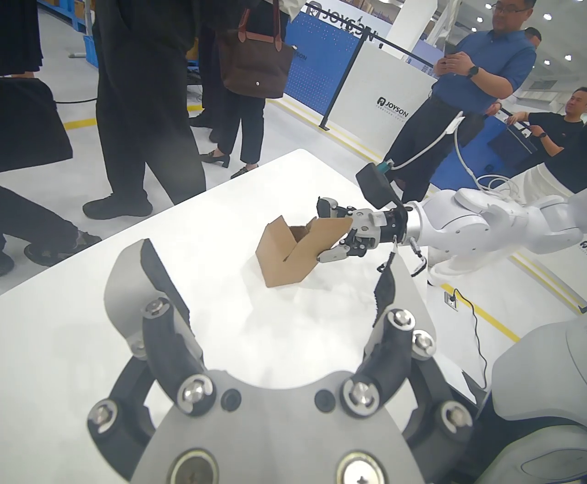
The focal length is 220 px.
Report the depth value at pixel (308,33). 2.66 metres
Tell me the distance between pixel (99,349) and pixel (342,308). 0.39 metres
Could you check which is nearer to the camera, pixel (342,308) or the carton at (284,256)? the carton at (284,256)
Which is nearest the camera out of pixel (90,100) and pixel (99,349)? pixel (99,349)
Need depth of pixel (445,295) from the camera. 1.64 metres
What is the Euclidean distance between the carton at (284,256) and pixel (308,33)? 3.59 metres
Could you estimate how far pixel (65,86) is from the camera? 1.66 metres
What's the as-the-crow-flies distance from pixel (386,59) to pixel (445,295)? 2.68 metres
